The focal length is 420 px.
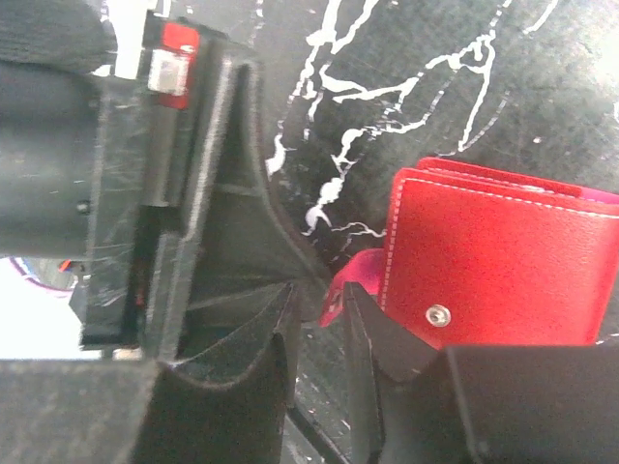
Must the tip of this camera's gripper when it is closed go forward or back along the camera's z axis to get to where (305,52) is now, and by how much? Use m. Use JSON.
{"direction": "forward", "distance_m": 0.035}

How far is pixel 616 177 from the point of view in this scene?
132 mm

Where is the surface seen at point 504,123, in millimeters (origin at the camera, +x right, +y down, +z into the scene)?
(70, -39, 147)

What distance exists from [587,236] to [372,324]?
0.259 ft

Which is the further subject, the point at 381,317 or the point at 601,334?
the point at 601,334

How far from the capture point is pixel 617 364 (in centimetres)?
3.2

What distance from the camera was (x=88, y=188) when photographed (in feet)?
0.358

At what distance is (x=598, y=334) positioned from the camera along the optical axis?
14.6cm

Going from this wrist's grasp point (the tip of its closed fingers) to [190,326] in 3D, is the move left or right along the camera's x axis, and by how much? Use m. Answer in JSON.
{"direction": "left", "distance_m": 0.046}

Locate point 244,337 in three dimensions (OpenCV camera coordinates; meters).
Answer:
(-0.014, 0.023, 0.092)

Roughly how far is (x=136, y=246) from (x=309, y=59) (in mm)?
113

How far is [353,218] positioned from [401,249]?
0.125 feet

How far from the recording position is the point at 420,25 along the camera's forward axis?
0.155 meters

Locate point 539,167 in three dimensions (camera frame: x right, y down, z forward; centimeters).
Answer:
(8.1, -2.3, 14.4)

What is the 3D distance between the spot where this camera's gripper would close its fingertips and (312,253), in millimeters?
17

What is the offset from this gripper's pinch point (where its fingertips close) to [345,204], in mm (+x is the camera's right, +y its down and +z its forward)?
(12, -33, 42)

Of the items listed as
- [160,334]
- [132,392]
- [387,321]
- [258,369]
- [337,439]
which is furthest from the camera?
[337,439]

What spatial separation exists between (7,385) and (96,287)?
8.5 cm

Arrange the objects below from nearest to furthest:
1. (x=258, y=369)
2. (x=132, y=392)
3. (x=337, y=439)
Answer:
(x=132, y=392) → (x=258, y=369) → (x=337, y=439)

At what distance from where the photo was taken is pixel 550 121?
13.9cm

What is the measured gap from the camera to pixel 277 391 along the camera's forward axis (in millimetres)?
98

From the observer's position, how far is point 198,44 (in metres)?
0.103

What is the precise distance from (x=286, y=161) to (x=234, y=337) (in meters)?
0.124

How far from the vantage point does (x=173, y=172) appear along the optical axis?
0.370ft

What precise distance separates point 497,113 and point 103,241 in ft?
0.439

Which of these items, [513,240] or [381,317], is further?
[513,240]

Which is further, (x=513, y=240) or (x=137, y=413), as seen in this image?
(x=513, y=240)
